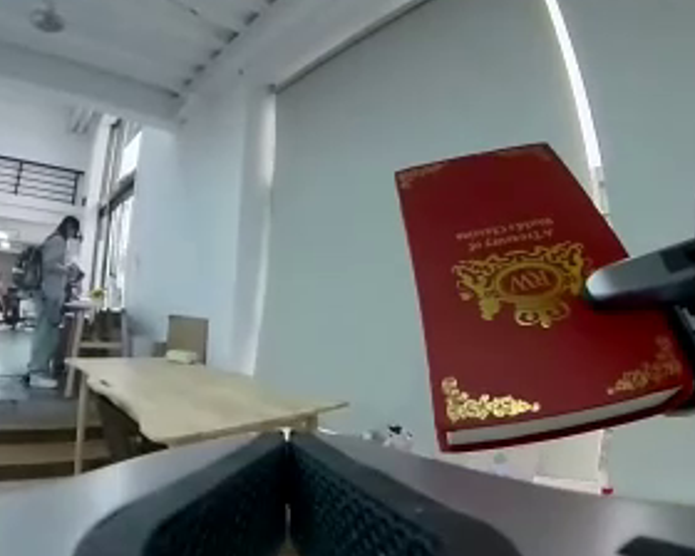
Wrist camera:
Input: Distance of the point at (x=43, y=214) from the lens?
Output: 3781 mm or so.
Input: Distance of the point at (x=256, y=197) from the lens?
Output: 2207 mm or so.
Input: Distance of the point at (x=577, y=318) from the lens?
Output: 251 mm or so.
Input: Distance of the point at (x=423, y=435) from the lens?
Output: 1507 mm or so.
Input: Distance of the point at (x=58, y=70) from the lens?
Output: 2015 mm or so.
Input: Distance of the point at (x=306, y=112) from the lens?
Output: 2082 mm or so.
